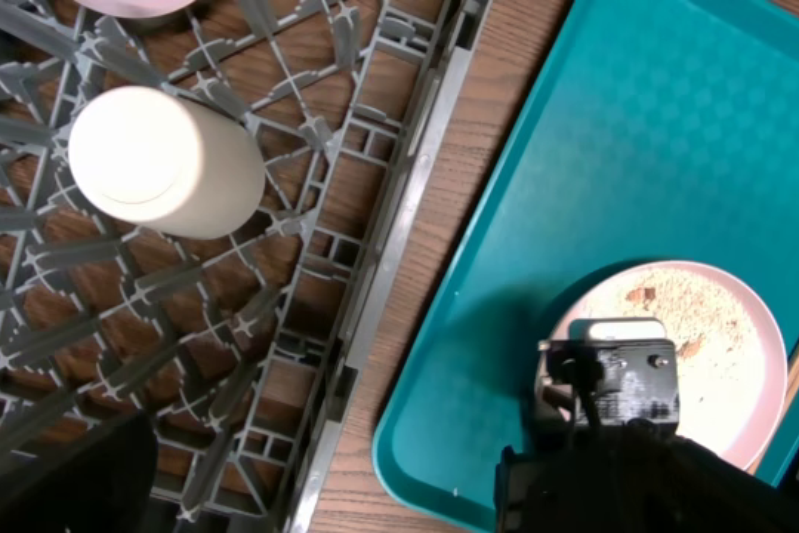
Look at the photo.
lateral correction for the white cup at column 156, row 160: Left
depth at the white cup at column 156, row 160: 19.7 cm
